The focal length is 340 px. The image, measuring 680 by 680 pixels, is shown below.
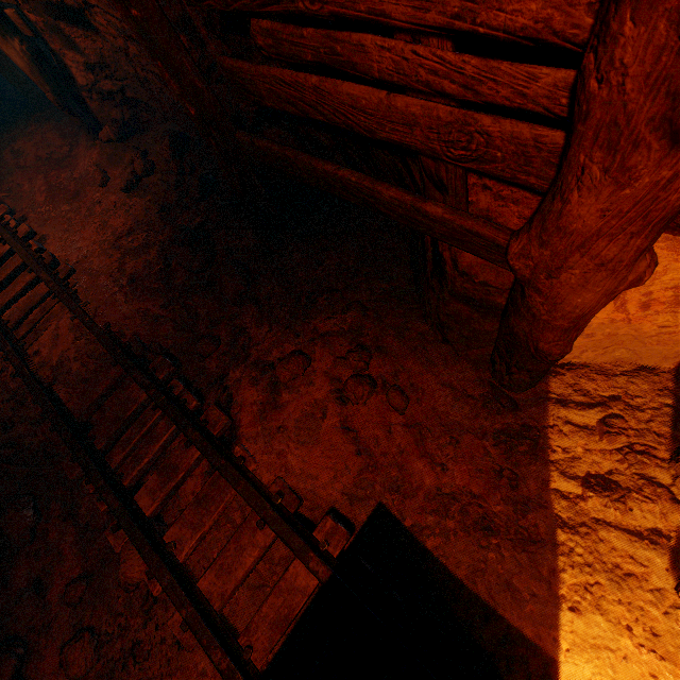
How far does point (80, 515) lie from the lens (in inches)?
112

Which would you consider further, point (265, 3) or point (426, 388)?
point (426, 388)

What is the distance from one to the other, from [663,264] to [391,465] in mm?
1885

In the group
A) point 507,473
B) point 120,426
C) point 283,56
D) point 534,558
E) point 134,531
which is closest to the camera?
point 283,56

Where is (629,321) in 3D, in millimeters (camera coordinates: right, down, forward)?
(1686, -108, 1980)

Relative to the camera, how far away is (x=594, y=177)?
3.04 feet

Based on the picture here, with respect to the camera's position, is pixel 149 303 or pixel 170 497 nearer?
pixel 170 497

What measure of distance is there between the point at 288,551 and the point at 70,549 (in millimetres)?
1897

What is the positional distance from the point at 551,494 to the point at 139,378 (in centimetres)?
315

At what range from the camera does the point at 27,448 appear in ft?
10.4

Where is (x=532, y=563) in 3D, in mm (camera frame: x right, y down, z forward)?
(1087, 1260, 1916)

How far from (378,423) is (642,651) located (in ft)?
5.68

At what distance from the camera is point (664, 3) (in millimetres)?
591

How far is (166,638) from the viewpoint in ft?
7.14

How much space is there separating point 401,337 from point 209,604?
7.20 ft

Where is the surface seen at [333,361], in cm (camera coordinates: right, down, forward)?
(-5, 17, 269)

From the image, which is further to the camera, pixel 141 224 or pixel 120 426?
pixel 141 224

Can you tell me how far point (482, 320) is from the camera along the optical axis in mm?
2254

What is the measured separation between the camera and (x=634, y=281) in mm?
1201

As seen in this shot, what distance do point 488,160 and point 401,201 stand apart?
0.61m

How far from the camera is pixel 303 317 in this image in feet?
9.71

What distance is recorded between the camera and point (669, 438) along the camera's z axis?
2.04m

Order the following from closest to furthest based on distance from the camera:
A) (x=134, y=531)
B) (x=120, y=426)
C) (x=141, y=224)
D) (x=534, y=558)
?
1. (x=534, y=558)
2. (x=134, y=531)
3. (x=120, y=426)
4. (x=141, y=224)
